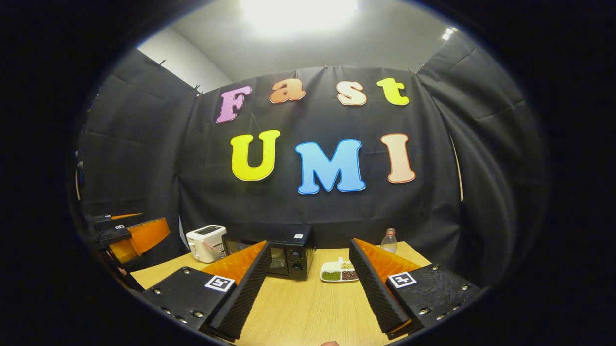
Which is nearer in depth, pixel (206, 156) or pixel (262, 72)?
Pixel (206, 156), I think.
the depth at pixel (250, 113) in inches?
Pixel (250, 113) sits about 35.3 inches away.
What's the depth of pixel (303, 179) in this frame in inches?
Somewhere near 30.6 inches.
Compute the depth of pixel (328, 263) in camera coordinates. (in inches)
Roughly 22.0 inches.
